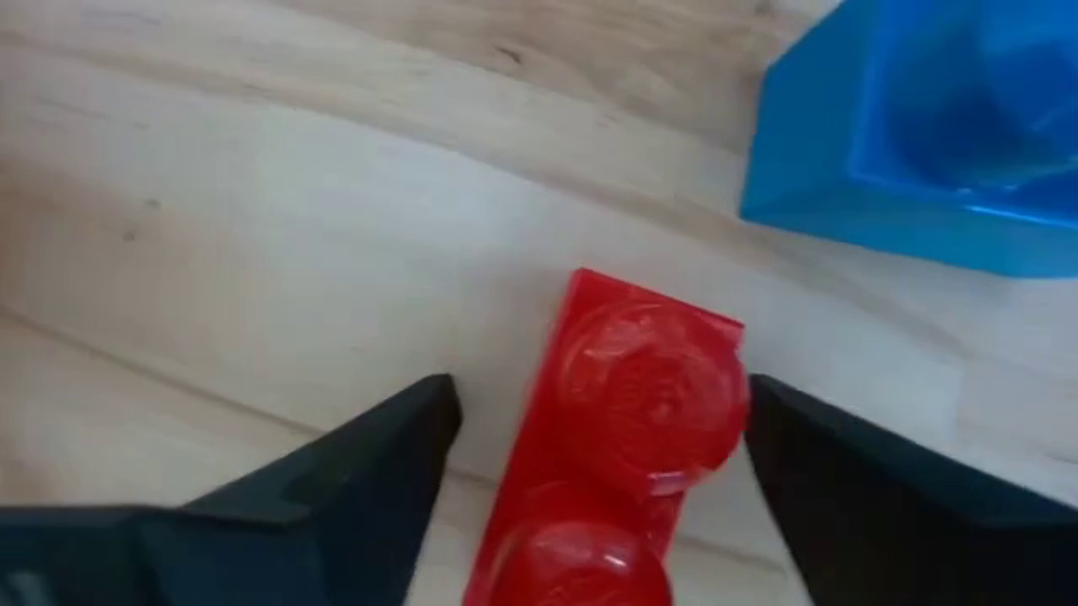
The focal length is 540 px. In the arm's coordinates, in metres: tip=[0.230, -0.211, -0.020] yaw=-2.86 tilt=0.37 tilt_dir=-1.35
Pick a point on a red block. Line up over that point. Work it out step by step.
Red block: pixel (632, 419)
Spot straight below the gripper: (599, 398)
Error right in the picture ≈ 0.001 m
Error up in the picture ≈ 0.003 m
Picture right, in the arm's axes = (cos(yaw), sin(yaw)) = (cos(-2.86), sin(-2.86)) = (-0.961, -0.278)
Picture up, in the arm's axes = (-sin(yaw), cos(yaw)) = (0.278, -0.961)
Move = error right × picture right + error up × picture up = 0.001 × (-0.961, -0.278) + 0.003 × (0.278, -0.961) = (0.000, -0.003) m
New position = tip + move = (0.230, -0.211) + (0.000, -0.003) = (0.230, -0.214) m
Length of the move = √(0.000² + (-0.003)²) = 0.003 m
Lined up before moving (within 0.02 m)? 0.003 < 0.02, so yes
